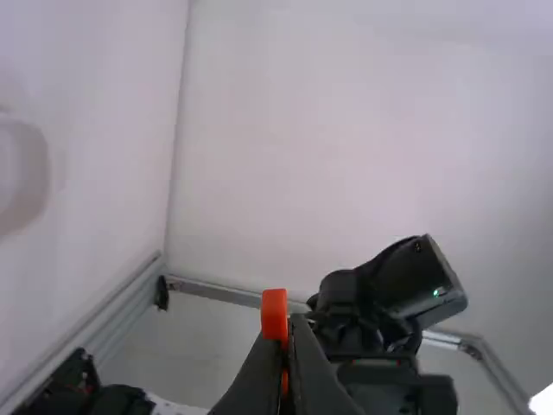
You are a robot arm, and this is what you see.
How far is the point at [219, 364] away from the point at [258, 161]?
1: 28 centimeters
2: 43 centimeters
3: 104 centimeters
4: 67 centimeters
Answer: 4
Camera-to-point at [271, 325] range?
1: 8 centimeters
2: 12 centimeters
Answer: 1
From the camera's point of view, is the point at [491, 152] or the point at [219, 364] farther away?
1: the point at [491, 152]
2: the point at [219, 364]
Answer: 2
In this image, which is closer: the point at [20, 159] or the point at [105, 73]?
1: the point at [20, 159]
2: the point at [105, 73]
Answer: 1
